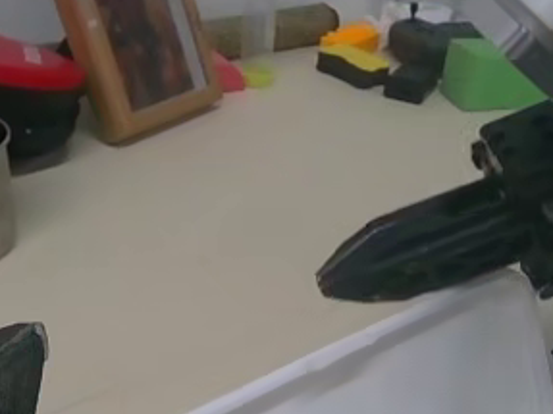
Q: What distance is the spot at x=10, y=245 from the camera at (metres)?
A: Around 0.452 m.
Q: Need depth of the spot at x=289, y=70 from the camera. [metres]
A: Around 0.795 m.
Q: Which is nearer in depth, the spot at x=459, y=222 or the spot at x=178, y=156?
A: The spot at x=459, y=222.
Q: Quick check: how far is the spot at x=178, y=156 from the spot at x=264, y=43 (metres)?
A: Around 0.191 m.
